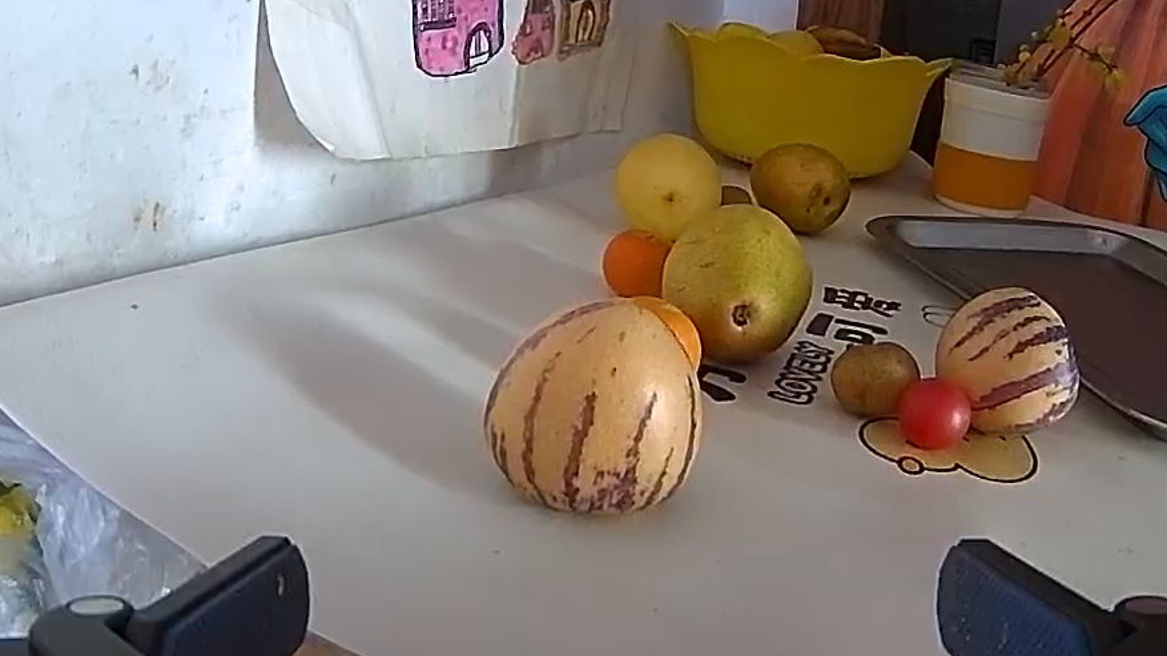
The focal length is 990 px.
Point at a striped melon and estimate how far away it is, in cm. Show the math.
Position in the image: (596, 403)
Edge pixels: (486, 406), (700, 406)
Apparent size = 700 − 486 = 214 px
Real size ≈ 5.0 cm
Depth = focal length × real size ÷ apparent size = 990 × 5.0 ÷ 214 = 23.1 cm
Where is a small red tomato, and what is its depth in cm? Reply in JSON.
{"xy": [936, 409], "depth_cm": 29.0}
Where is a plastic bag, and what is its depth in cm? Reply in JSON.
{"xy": [85, 547], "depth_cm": 19.1}
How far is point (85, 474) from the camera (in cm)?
18.9
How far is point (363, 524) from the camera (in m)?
0.213
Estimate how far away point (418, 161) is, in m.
0.455
